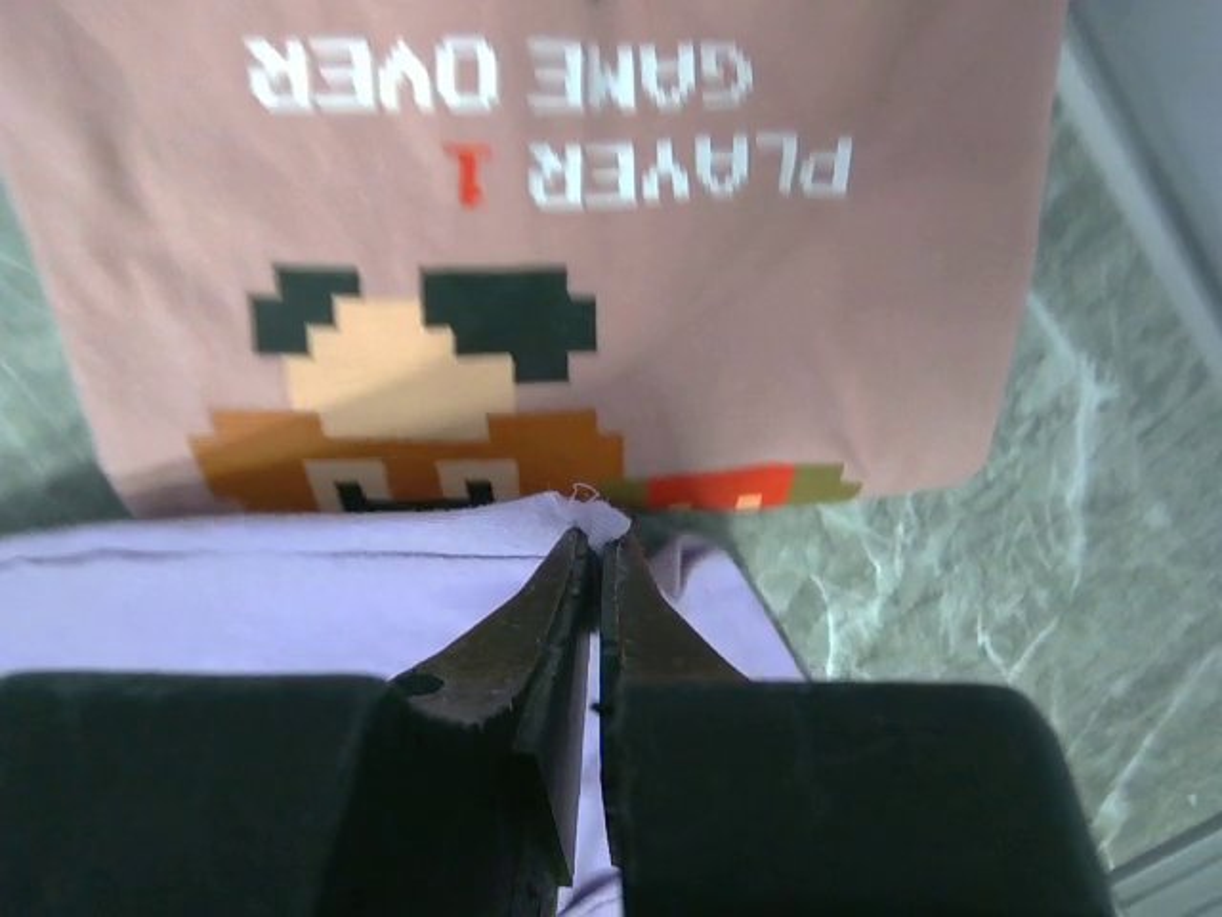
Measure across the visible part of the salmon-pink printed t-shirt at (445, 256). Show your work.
True span ≈ 24.1 cm
Opposite edges: (35, 256), (1033, 256)
Span in the image = 1033 - 35 = 998 px
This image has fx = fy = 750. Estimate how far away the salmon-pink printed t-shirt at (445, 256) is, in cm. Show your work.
Distance = focal length · true span / span in the image = 750 · 24.1 / 998 = 18.1 cm
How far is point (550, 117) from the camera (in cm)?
16.5
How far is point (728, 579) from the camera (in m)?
0.25
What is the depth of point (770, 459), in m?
0.20
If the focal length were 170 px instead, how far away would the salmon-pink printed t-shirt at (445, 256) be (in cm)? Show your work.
Distance = focal length · true span / span in the image = 170 · 24.1 / 998 = 4.1 cm
